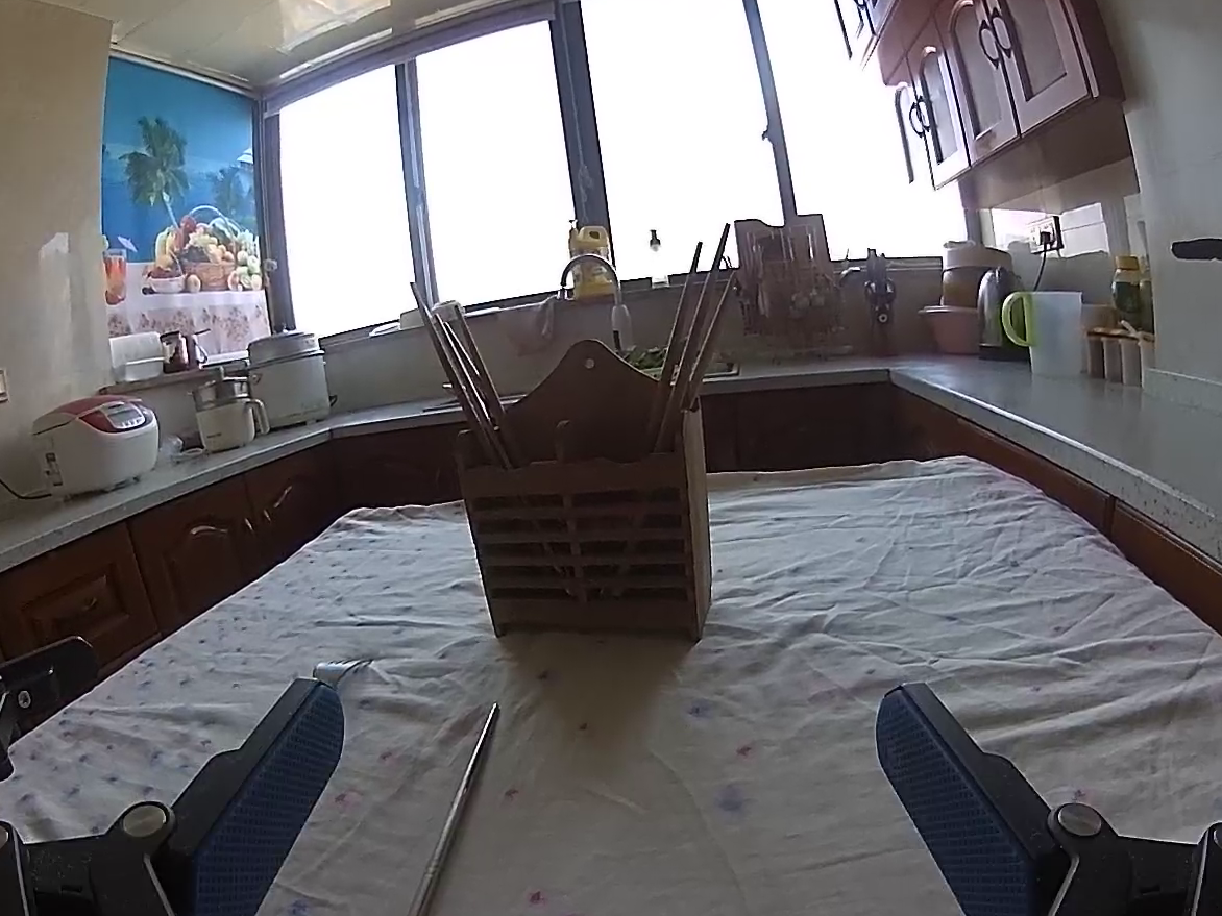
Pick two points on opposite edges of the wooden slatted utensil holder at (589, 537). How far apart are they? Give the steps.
Actual size ≈ 19.2 cm
Edge pixels: (573, 343), (590, 631)
Size in pixels = √((590 − 573)² + (631 − 343)²) = 289 px
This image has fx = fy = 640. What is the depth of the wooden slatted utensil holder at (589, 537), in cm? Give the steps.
Depth = focal length × actual size ÷ size in pixels = 640 × 19.2 ÷ 289 = 42.5 cm
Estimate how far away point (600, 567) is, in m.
0.395
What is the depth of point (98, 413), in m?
1.071
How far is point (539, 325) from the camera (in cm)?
196.5
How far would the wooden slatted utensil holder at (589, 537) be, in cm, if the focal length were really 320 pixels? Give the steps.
Depth = focal length × actual size ÷ size in pixels = 320 × 19.2 ÷ 289 = 21.3 cm
